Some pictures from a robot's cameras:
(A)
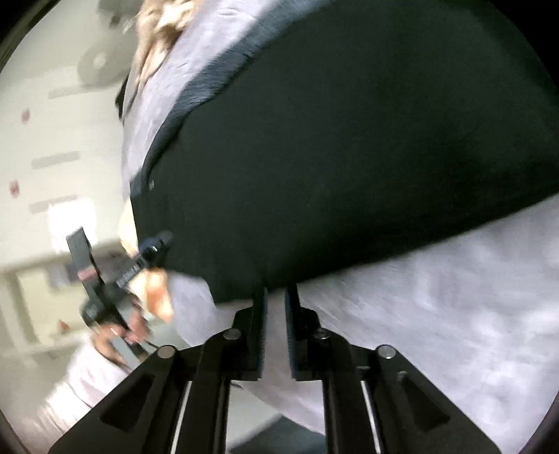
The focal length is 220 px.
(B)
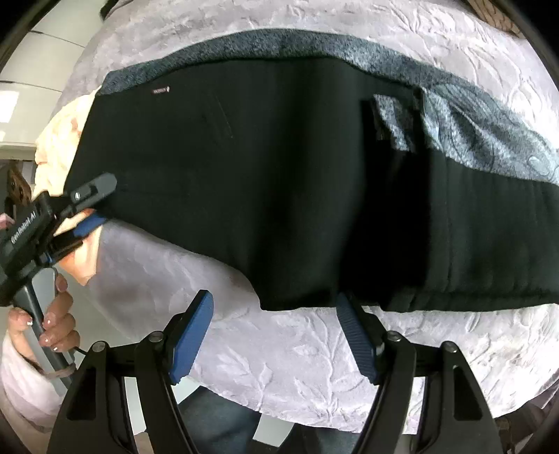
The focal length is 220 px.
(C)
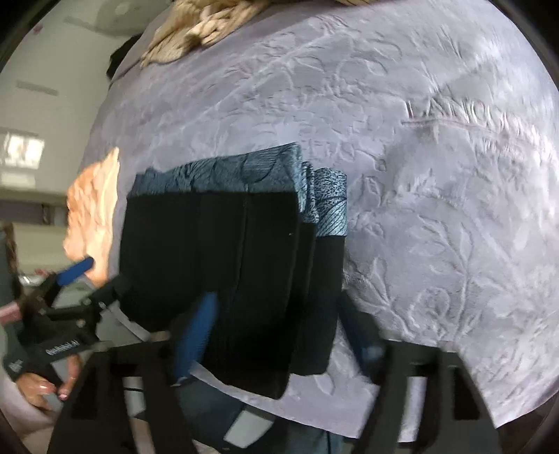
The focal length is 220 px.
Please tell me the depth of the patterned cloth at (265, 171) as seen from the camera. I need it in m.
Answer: 0.158m.
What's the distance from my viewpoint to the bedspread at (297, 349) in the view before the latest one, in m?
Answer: 0.156m.
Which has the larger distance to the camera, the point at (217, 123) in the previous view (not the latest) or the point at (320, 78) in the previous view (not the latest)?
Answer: The point at (217, 123) in the previous view (not the latest).
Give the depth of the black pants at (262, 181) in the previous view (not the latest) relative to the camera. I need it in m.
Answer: 0.145m.
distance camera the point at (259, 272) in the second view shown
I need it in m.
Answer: 0.146m.
